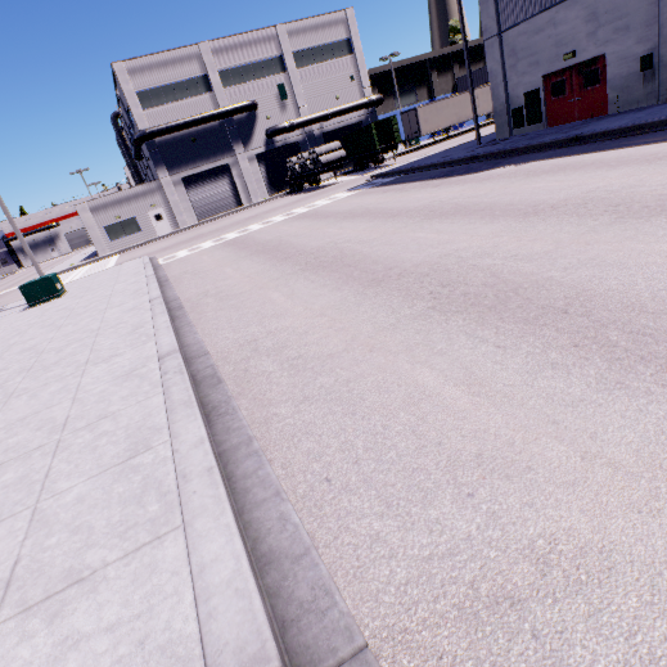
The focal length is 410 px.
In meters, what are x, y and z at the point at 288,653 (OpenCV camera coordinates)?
(-0.24, 1.63, 2.11)

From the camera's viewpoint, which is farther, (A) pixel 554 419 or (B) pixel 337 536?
(A) pixel 554 419

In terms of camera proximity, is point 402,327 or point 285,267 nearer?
point 402,327

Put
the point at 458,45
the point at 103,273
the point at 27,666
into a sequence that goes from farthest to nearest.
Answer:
the point at 458,45 → the point at 103,273 → the point at 27,666

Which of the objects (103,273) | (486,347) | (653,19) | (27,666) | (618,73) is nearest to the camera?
(27,666)

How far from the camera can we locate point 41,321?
41.4 ft

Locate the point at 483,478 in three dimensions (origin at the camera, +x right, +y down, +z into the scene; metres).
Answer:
(1.01, 0.99, 2.89)

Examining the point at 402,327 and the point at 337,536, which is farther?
the point at 402,327

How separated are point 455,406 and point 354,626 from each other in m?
1.99

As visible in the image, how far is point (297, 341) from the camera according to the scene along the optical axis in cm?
598

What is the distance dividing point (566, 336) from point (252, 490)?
3.31 m

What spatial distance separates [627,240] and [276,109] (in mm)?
43090

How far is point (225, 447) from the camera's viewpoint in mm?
3902

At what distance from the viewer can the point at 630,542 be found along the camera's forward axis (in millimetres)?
2278

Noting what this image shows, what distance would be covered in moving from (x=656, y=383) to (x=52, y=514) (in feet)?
16.2

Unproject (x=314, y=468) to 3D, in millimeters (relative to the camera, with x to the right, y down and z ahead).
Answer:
(-170, 1117, 3423)

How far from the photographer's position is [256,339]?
6.50 m

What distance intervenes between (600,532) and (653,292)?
10.6 feet

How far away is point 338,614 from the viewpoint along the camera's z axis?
223 cm

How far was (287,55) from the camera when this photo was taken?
40.7m

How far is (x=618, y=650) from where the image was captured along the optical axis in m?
1.88

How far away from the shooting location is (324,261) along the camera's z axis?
33.0 ft

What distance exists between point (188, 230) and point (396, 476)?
38.3 m
